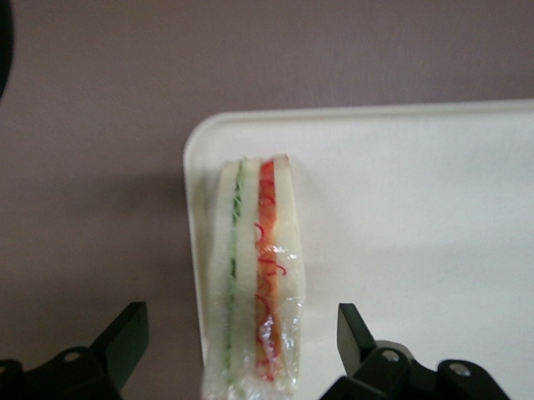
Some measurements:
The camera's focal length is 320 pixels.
the tray at (417, 234) sideways distance from gripper = 12.6 centimetres right.
the sandwich at (254, 276) lateral offset from the jaws = 0.5 centimetres right.
gripper approach offset of the tray at (417, 234) = 8.6 centimetres.
